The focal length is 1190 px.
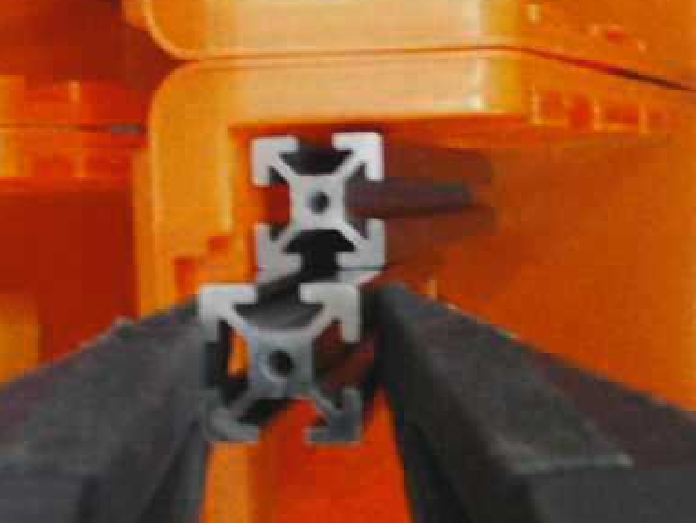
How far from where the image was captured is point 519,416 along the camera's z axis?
10.2 cm

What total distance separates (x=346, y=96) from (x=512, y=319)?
153 mm

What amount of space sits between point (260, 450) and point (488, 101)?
0.218ft

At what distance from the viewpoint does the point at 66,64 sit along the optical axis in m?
0.319

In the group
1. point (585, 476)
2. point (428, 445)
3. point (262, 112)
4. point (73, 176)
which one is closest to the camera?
point (585, 476)

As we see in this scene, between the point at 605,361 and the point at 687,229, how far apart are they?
0.130 ft

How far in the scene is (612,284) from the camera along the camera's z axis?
1.022ft

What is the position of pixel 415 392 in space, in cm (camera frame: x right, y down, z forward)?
(0.8, 1.5, 13.3)

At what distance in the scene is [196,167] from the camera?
183mm

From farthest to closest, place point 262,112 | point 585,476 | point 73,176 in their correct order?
1. point 73,176
2. point 262,112
3. point 585,476

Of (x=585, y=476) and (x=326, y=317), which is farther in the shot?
(x=326, y=317)

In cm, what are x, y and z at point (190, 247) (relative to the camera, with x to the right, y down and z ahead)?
(-2.4, -0.2, 18.3)

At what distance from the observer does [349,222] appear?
181mm

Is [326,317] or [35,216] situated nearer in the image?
[326,317]

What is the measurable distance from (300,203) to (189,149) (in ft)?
0.063

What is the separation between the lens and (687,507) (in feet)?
0.271

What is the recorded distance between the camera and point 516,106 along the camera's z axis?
19.0 centimetres

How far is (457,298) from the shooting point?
0.329 meters

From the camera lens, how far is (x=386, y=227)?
183 mm

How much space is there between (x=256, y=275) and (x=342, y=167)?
2.1cm

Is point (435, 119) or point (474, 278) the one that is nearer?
point (435, 119)

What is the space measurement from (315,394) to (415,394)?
0.046 feet

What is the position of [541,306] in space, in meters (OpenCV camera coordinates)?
(0.051, 0.012, 0.320)
